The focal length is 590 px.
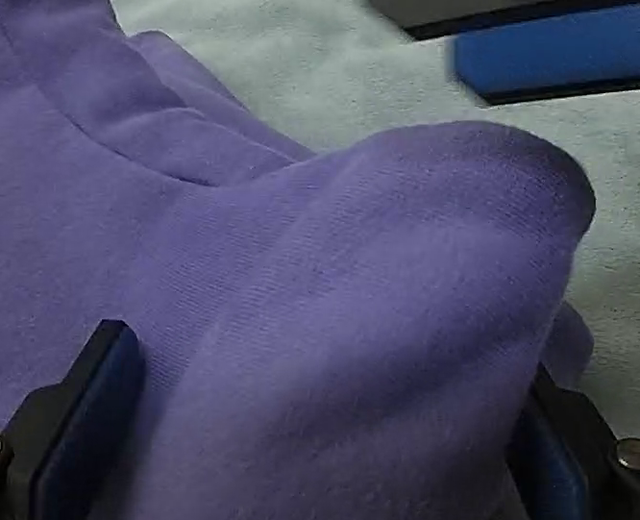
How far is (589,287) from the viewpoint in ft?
0.648

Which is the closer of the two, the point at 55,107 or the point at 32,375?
the point at 32,375

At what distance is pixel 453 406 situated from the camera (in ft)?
0.304

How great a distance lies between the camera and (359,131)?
24.7 centimetres

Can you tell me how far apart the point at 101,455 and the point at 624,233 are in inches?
7.80

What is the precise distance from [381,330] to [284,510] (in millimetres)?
32

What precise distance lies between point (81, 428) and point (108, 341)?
0.021 m

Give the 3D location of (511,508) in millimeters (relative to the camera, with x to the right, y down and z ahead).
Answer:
(54, 72, 154)

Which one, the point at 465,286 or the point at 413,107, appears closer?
the point at 465,286

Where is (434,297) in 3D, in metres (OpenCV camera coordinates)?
(0.019, 0.006, 0.095)

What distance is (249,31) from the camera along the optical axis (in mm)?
290

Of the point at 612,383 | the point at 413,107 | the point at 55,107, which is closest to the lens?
the point at 55,107

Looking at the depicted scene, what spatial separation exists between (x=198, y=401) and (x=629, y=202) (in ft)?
0.636

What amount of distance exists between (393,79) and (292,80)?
4.7 centimetres

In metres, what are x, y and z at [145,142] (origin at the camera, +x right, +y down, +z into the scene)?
(-0.045, -0.029, 0.145)

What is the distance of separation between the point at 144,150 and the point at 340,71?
0.150 m

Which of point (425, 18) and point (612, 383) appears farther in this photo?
point (612, 383)

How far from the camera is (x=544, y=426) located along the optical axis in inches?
3.47

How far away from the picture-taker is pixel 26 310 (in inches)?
4.74

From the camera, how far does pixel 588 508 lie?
0.233ft

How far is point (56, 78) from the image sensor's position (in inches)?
5.95

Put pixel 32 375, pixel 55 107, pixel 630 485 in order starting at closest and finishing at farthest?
pixel 630 485
pixel 32 375
pixel 55 107

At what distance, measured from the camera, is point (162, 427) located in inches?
3.90
